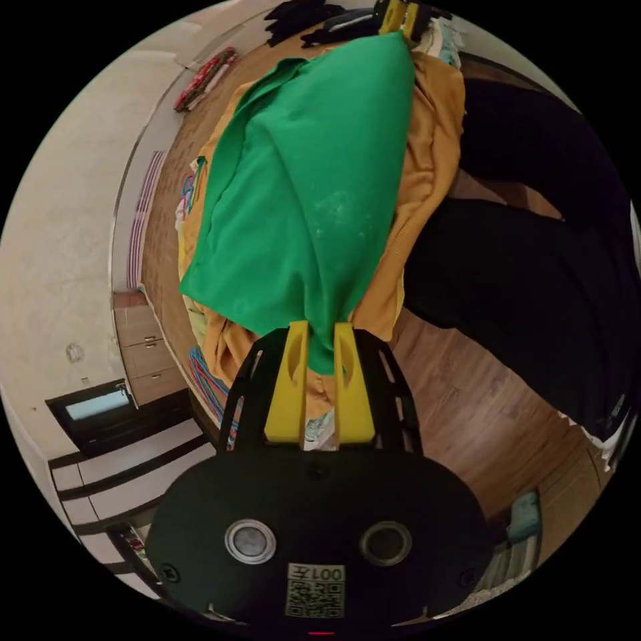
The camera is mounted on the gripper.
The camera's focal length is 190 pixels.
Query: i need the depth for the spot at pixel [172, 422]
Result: 199.0 cm
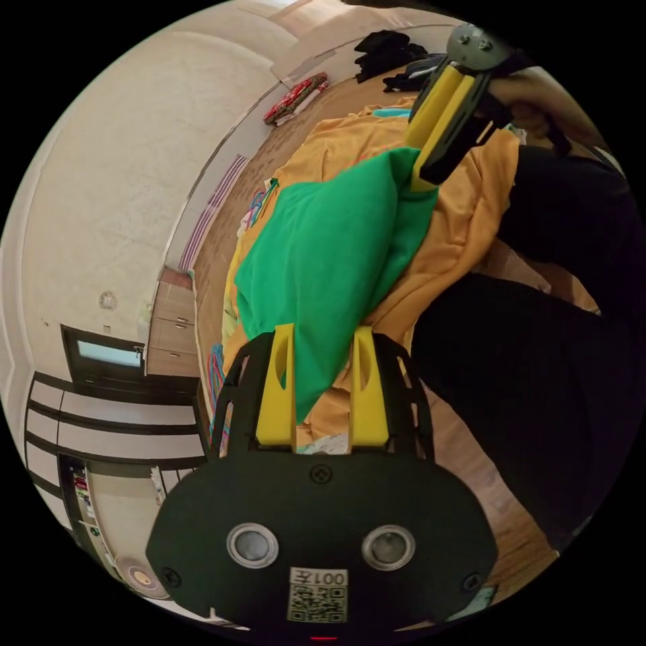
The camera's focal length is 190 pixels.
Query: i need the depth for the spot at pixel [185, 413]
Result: 223.1 cm
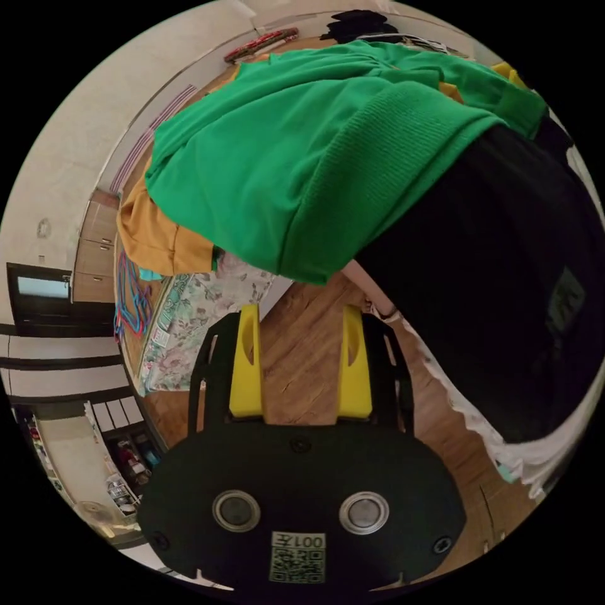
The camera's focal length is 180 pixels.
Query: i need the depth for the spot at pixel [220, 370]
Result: 7.5 cm
